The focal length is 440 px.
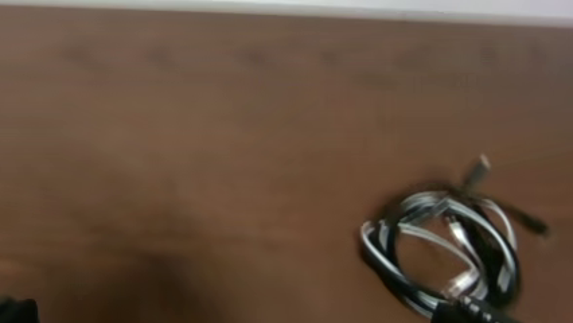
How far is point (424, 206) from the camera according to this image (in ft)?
1.29

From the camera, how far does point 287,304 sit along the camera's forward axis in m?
0.32

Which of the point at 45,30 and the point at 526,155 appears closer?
the point at 45,30

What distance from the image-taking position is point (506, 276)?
363 mm

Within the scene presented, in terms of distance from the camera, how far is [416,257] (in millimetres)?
374

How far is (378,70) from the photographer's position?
21.24 inches

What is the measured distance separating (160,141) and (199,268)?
0.422 feet

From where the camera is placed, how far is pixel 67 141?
0.36 m

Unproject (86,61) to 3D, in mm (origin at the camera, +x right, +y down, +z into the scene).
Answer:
(-206, -103, 431)

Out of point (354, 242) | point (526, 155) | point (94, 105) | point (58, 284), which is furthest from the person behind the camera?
point (526, 155)

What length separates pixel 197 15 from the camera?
528mm

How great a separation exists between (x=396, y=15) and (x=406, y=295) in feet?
1.42

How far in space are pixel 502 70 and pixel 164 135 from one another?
45.5cm

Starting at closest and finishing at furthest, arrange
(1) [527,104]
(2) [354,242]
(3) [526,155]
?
(2) [354,242] < (3) [526,155] < (1) [527,104]

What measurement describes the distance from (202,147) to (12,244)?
0.567 feet

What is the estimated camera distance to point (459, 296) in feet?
1.18

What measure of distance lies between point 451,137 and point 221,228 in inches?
10.98

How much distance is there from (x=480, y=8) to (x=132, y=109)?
0.53 m

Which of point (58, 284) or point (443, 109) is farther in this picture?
point (443, 109)

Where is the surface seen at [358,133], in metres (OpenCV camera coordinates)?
(0.071, -0.028, 0.457)

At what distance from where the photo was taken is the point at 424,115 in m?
0.50

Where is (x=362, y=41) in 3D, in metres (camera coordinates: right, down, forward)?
(0.095, -0.154, 0.575)

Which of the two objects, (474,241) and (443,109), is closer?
(474,241)
